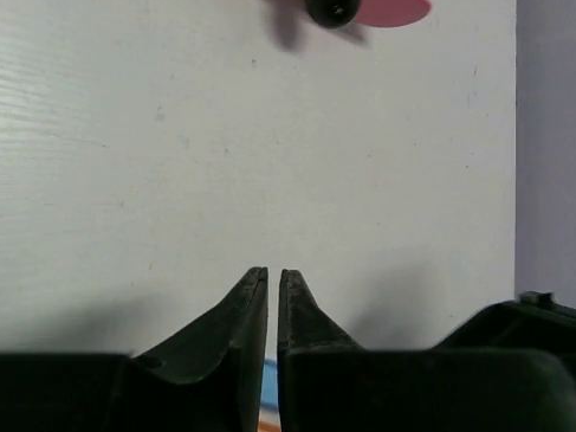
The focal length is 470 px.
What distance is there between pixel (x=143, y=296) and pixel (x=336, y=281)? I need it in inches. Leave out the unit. 5.8
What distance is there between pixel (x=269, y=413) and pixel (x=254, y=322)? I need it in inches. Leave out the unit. 2.4
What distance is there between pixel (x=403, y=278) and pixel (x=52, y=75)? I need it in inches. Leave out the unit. 12.1
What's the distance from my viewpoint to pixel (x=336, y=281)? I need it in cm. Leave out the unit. 31.7
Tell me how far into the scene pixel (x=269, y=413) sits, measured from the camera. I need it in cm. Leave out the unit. 4.7
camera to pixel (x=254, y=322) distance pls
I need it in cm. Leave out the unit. 10.8
